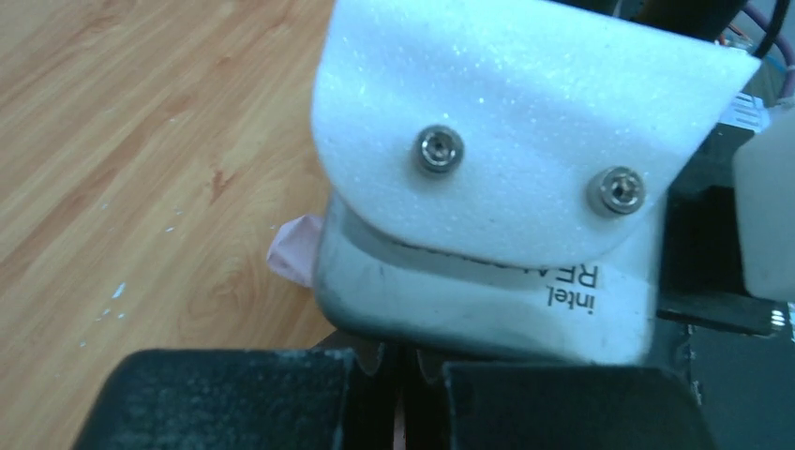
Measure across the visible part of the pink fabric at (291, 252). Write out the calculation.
Actual size ≈ 3.0 cm
Opposite edges: (287, 279), (298, 218)
Size in pixels = √((298 − 287)² + (279 − 218)²) = 62 px
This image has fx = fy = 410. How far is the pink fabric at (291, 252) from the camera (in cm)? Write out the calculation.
Distance = focal length × actual size ÷ size in pixels = 410 × 3.0 ÷ 62 = 19.8 cm
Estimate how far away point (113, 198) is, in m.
0.222
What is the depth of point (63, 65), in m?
0.270
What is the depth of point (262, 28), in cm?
31.1
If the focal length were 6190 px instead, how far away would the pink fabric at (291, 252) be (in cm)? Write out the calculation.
Distance = focal length × actual size ÷ size in pixels = 6190 × 3.0 ÷ 62 = 299.5 cm
